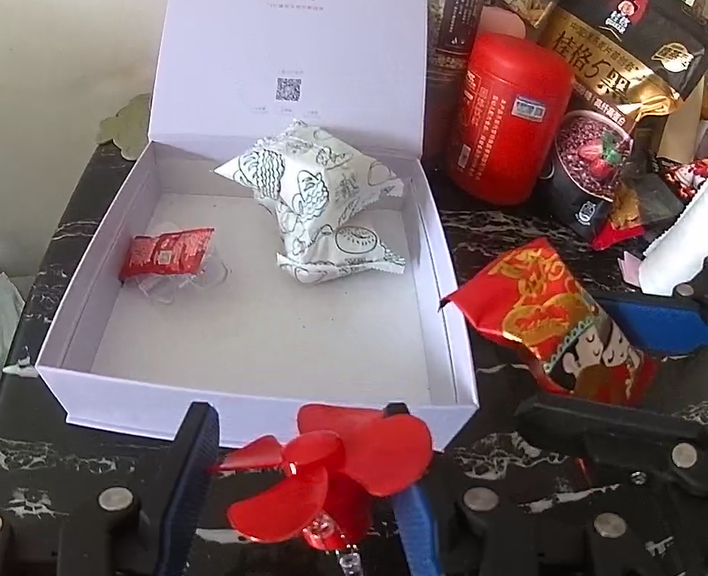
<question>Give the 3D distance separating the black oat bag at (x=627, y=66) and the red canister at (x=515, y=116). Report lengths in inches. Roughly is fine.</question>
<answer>5 in</answer>
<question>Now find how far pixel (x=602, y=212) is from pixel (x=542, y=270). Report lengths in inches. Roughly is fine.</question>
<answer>14 in</answer>
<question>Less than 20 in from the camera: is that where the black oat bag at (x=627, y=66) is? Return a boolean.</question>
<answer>true</answer>
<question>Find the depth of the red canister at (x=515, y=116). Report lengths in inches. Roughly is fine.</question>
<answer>14 in</answer>
